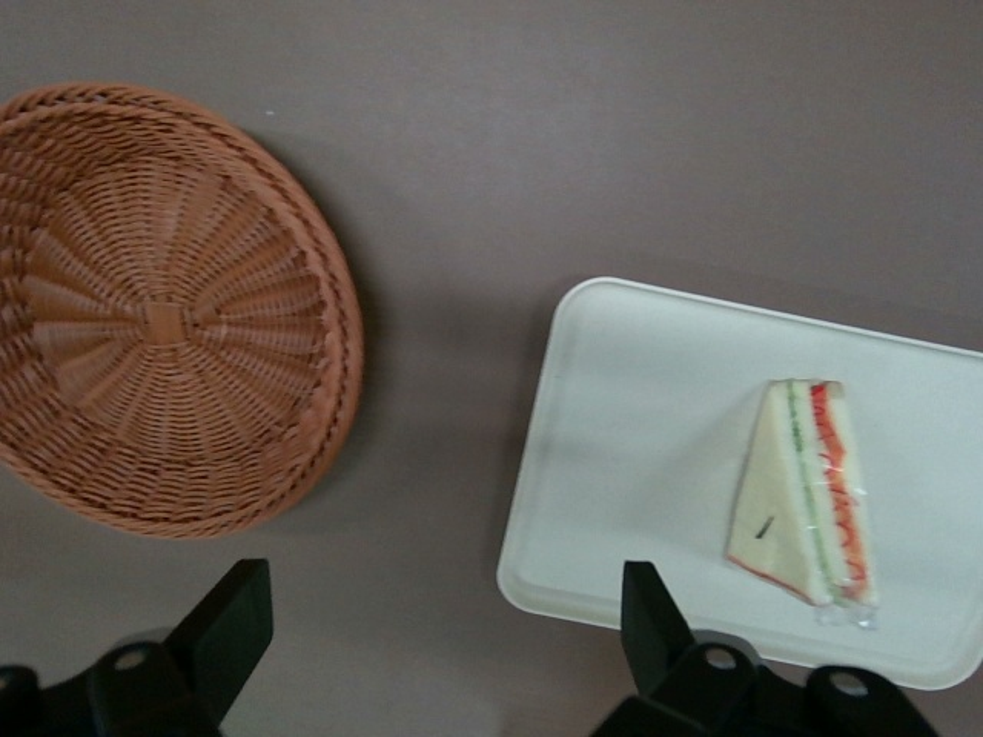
gap fingertips the wicker basket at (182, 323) - 13.4 inches
the tray at (656, 372) fingertip range - 11.3 inches
